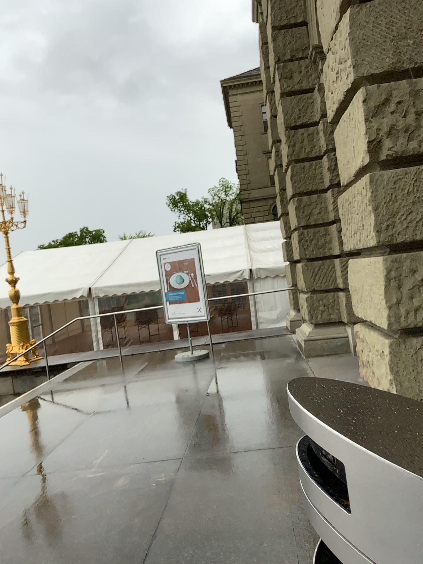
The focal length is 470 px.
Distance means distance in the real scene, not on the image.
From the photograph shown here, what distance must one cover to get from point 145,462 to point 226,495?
99 cm

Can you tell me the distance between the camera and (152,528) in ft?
9.27

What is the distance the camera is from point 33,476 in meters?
3.97

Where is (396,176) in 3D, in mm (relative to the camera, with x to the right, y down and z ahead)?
(1082, -611, 2768)

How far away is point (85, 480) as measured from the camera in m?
3.66

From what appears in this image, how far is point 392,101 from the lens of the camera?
277 cm

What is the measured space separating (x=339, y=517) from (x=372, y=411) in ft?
0.62

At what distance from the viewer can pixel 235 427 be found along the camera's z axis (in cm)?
435

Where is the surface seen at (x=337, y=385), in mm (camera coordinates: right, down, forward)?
(228, 193, 863)

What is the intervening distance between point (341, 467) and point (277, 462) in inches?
117

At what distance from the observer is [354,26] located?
9.33 ft

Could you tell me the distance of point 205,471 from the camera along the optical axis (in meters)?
3.52

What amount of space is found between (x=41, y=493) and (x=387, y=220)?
3133 millimetres

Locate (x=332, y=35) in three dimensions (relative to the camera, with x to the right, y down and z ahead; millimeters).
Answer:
(838, -1707, 3283)

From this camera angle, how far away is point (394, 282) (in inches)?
108

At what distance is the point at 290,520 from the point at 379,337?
1.19m

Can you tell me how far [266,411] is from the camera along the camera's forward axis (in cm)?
465
